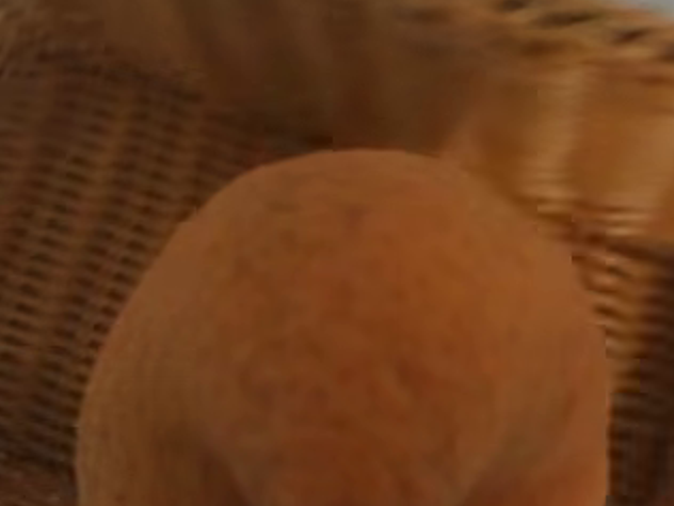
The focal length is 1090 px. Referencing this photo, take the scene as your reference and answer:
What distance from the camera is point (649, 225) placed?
0.919 feet

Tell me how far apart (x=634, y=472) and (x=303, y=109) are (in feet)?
0.424

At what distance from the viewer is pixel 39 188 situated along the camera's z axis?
32.0 cm

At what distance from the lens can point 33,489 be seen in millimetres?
297

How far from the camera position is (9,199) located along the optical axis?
32.1 centimetres

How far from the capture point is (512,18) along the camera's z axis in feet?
0.720

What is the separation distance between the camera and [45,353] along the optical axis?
0.313 meters

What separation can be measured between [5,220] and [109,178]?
0.034 metres

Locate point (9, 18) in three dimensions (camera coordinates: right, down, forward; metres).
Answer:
(-0.094, -0.067, 0.320)

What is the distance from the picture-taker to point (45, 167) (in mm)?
320

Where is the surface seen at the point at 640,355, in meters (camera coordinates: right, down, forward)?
(0.080, 0.027, 0.286)

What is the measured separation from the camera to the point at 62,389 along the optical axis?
0.310 m

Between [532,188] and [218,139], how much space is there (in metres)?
0.090

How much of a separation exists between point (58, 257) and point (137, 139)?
41 mm

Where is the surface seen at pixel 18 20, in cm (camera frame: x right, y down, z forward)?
(-9.2, -6.7, 32.1)

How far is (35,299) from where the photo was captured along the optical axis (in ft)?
1.035
